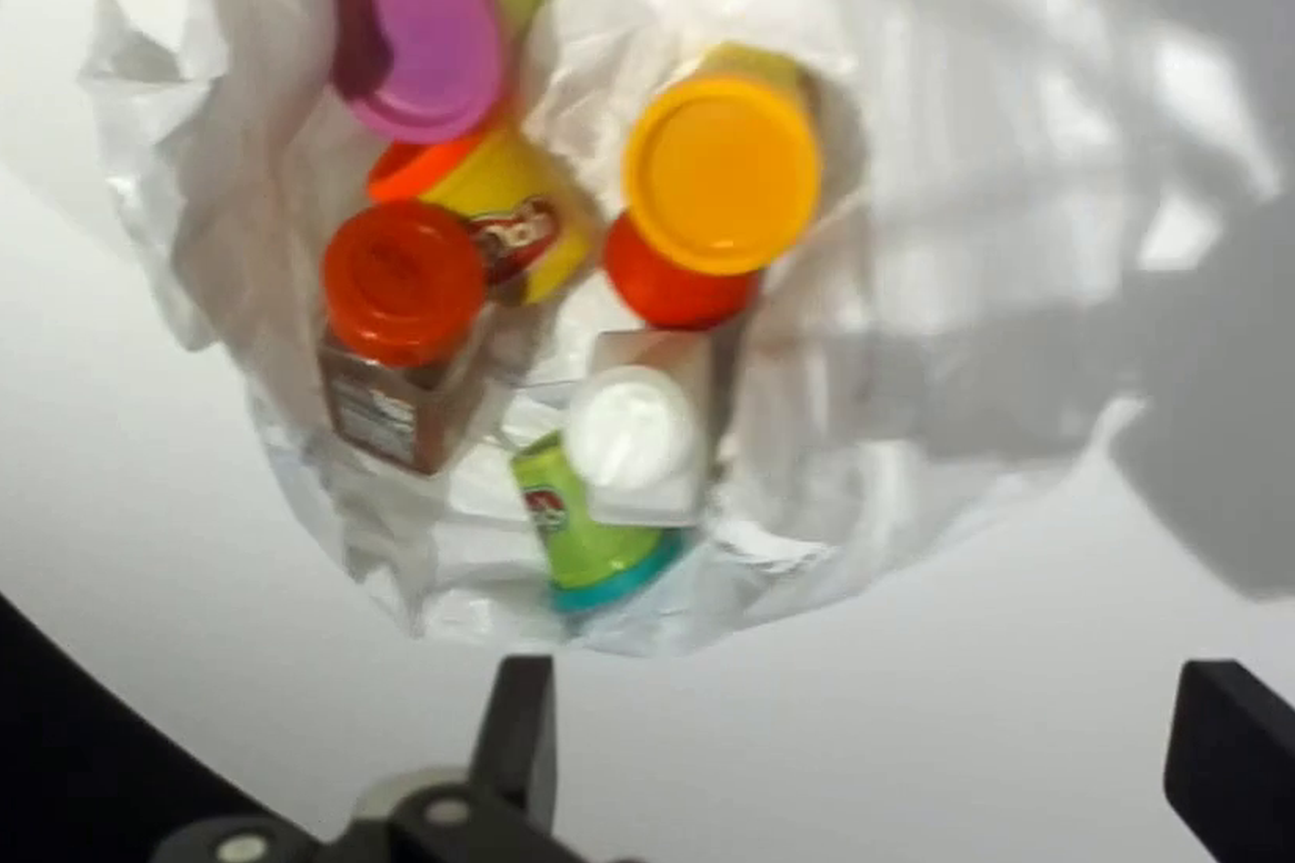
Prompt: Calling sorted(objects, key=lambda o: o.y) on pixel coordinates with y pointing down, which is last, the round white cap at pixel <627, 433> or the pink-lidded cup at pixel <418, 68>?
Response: The round white cap

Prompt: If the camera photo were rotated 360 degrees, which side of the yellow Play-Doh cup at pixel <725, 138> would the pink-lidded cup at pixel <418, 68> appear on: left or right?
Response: Left

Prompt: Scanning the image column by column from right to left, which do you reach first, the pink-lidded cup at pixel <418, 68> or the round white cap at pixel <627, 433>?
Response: The round white cap

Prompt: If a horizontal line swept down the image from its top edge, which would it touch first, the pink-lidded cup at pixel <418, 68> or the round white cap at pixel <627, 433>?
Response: The pink-lidded cup

